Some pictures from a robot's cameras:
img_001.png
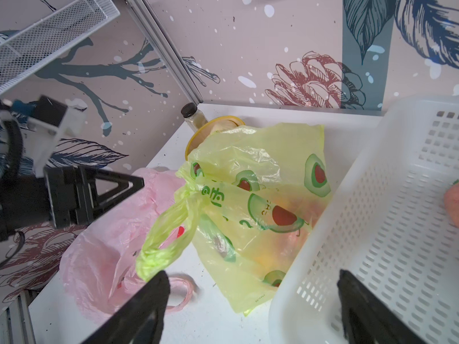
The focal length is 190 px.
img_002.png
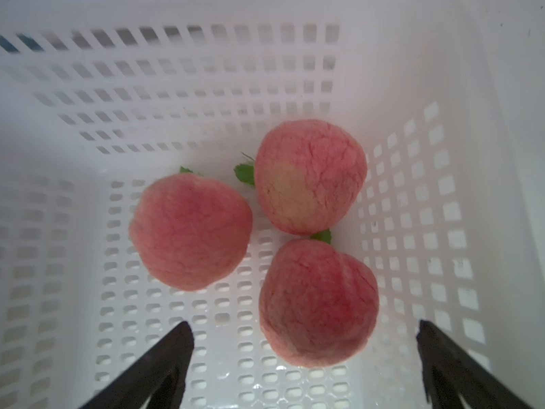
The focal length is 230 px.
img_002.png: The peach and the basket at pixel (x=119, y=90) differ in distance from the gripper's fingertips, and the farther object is the basket.
